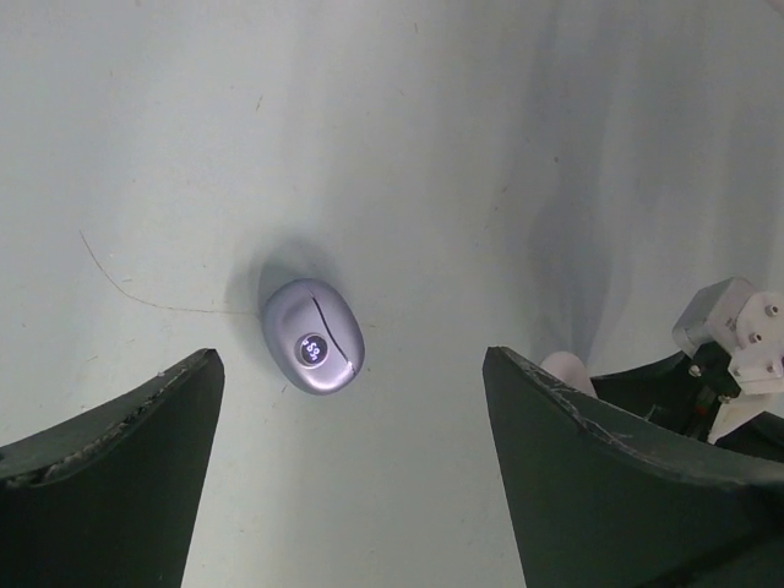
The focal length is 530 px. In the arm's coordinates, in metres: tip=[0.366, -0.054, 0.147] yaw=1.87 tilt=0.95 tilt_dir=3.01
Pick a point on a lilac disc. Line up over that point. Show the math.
Lilac disc: at (312, 336)
Where the gripper would land: (217, 323)
Gap right in the image ≈ 0.045 m
Gap up in the image ≈ -0.008 m
Image right, in the arm's axes = (cos(yaw), sin(yaw)) = (cos(1.87), sin(1.87)) = (-0.295, 0.956)
Image up, in the arm's axes = (-sin(yaw), cos(yaw)) = (-0.956, -0.295)
Move = gap right × image right + gap up × image up = 0.045 × (-0.295, 0.956) + (-0.008) × (-0.956, -0.295) = (-0.006, 0.045) m
Goal = tip + move = (0.366, -0.054) + (-0.006, 0.045) = (0.360, -0.009) m
Distance to move = √((-0.006)² + 0.045²) = 0.045 m
Lined up already (within 0.02 m)? 0.045 ≥ 0.02, so no
